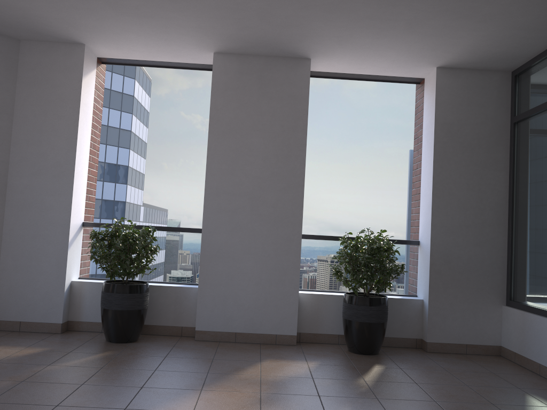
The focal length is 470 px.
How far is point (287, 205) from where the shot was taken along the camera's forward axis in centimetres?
476

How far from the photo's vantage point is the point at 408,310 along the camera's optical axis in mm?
4875

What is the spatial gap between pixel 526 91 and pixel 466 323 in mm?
2372

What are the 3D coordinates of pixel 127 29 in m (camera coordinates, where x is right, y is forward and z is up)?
(-1.35, 4.39, 1.63)

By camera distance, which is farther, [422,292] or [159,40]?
[422,292]

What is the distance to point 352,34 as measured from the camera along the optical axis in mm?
4238

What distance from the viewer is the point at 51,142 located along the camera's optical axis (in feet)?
15.5

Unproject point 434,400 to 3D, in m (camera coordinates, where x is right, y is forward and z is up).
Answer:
(1.11, 3.27, -1.35)

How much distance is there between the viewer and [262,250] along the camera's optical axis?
15.5 feet

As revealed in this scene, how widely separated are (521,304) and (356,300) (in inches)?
61.8

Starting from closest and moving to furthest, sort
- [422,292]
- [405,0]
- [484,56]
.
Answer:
[405,0] < [484,56] < [422,292]

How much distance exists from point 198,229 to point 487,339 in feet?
10.3

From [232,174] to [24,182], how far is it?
2.06m

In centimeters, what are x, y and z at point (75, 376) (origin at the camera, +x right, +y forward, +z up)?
(-140, 335, -121)

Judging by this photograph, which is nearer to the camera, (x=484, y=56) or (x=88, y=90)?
(x=484, y=56)

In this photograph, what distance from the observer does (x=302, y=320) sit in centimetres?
484

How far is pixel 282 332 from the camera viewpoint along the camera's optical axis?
15.4 feet

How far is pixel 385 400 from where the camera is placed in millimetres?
3217

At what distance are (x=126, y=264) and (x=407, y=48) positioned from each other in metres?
3.32

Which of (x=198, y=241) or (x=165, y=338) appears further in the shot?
(x=198, y=241)

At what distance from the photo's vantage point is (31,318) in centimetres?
462

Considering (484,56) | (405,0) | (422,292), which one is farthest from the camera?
(422,292)

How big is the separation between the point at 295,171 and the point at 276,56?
3.92 ft
